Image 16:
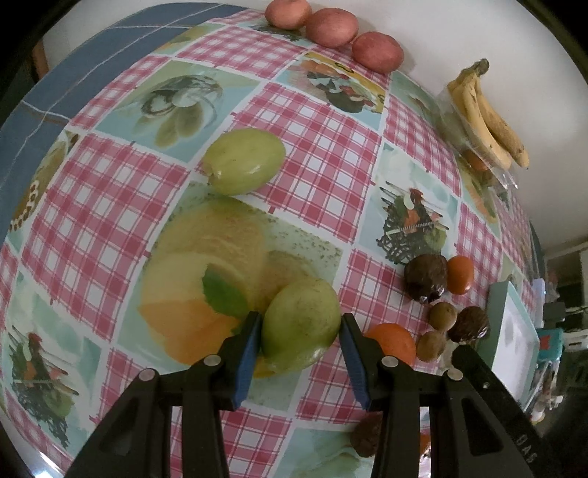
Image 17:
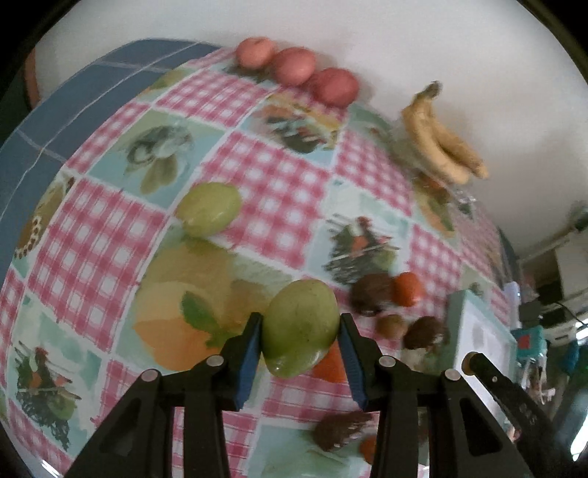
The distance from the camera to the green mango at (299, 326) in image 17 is 10.1 cm.
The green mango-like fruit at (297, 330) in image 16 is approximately 3.9 cm in width.
